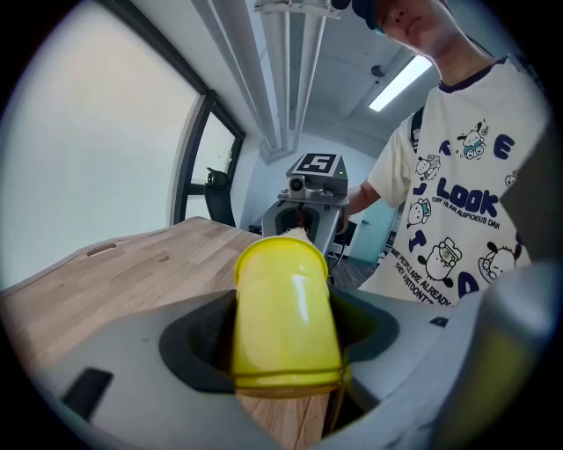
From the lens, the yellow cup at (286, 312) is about 7 cm away.
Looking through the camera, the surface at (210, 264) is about 42 cm away.
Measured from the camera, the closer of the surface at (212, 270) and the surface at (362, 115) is the surface at (212, 270).
